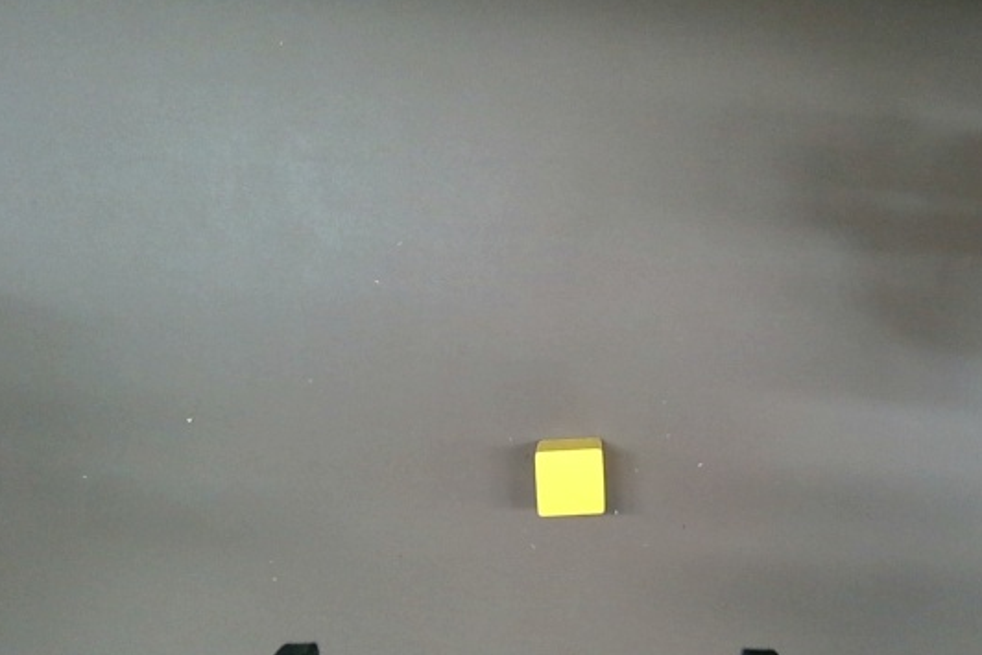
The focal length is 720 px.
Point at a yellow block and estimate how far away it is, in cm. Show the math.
Pixel: (569, 464)
Edge pixels: (536, 476), (604, 476)
Span in pixels = 604 - 536 = 68 px
Actual span ~ 5.0 cm
Depth = focal length * actual span / span in pixels = 720 * 5.0 / 68 = 52.9 cm
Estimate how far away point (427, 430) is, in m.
0.573
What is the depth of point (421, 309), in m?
0.560
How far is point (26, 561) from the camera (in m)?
0.595
